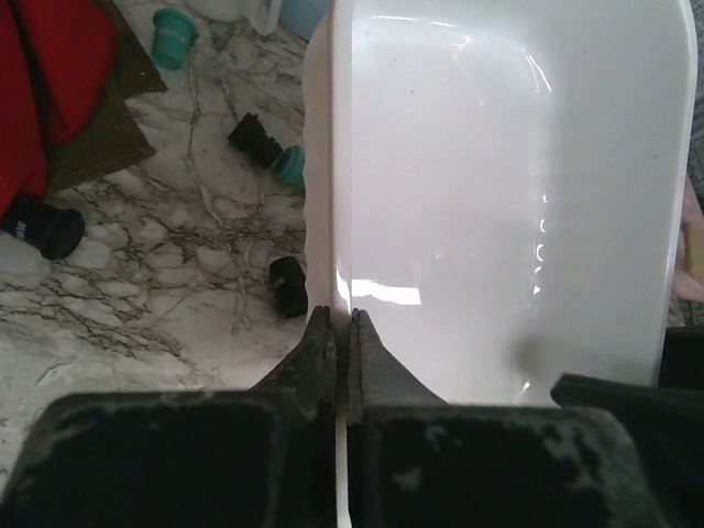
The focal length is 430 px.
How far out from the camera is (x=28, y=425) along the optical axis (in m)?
0.254

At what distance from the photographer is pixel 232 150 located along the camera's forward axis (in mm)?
386

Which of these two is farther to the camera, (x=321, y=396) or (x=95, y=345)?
(x=95, y=345)

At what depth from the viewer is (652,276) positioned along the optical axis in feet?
0.667

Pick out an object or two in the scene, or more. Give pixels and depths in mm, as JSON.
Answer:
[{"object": "basket", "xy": [495, 219], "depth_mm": 232}]

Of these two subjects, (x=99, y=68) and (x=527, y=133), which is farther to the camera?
(x=99, y=68)

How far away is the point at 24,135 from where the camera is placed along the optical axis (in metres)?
0.256

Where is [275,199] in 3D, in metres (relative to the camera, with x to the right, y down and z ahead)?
(-0.069, -0.060, 0.390)

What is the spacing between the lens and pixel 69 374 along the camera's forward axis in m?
0.272

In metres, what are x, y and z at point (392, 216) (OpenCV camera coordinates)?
(0.020, -0.025, 0.214)

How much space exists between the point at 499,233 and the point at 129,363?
252 millimetres

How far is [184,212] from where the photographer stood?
344mm

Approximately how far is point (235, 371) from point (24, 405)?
0.128 metres

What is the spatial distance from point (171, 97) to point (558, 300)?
1.137ft

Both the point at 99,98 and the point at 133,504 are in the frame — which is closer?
the point at 133,504

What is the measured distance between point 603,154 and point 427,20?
11.5cm

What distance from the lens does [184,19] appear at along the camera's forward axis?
369mm

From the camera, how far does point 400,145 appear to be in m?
0.217
